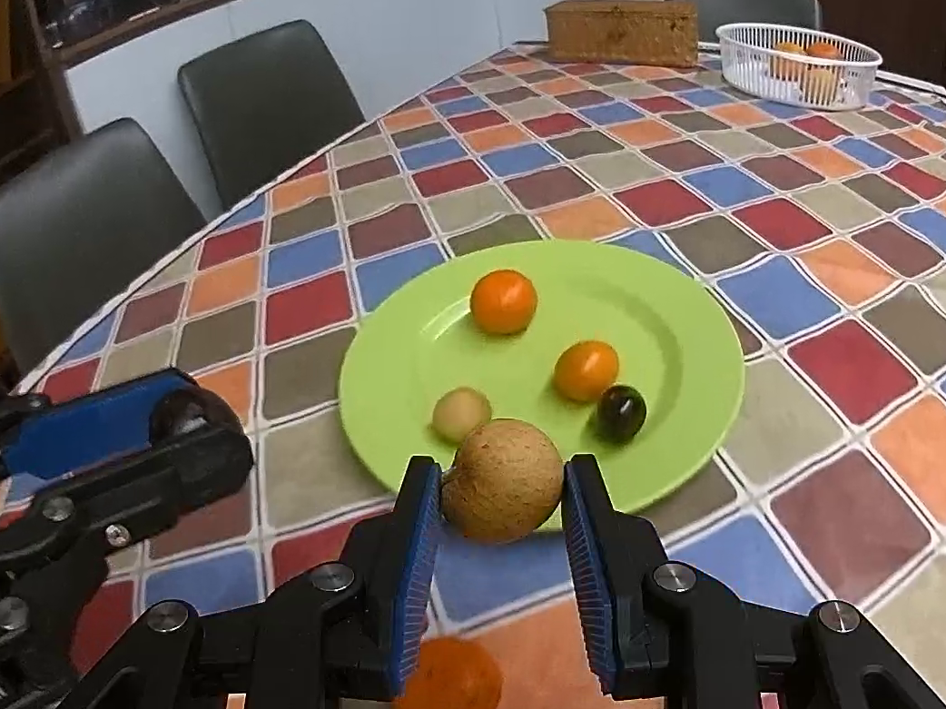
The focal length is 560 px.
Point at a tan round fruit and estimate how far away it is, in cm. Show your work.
Position in the image: (505, 479)
Endpoints: (474, 539), (534, 427)
Apparent span = √((534 − 474)² + (539 − 427)²) = 127 px
Actual span ≈ 2.7 cm
Depth = focal length × actual span ÷ apparent span = 560 × 2.7 ÷ 127 = 11.9 cm
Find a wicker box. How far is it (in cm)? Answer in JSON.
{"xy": [586, 28], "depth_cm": 83.1}
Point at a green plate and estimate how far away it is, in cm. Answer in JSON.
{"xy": [419, 348], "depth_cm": 33.0}
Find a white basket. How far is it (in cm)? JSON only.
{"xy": [753, 65], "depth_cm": 65.3}
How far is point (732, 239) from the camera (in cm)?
40.0
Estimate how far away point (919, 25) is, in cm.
150.8
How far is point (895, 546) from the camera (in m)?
0.196
